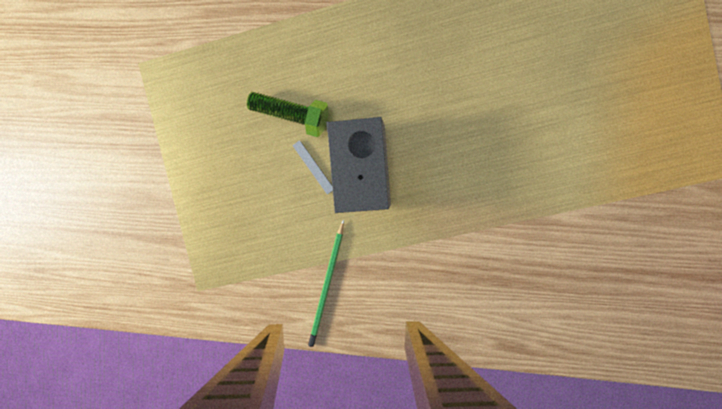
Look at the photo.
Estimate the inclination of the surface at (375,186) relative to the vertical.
90 deg
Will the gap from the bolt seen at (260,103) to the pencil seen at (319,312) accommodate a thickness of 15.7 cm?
no
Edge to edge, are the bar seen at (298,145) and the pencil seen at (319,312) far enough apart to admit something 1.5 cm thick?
yes
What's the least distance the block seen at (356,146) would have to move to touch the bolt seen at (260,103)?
1.3 cm
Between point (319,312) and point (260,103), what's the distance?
22.6 cm
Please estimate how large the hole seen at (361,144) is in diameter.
2.5 cm
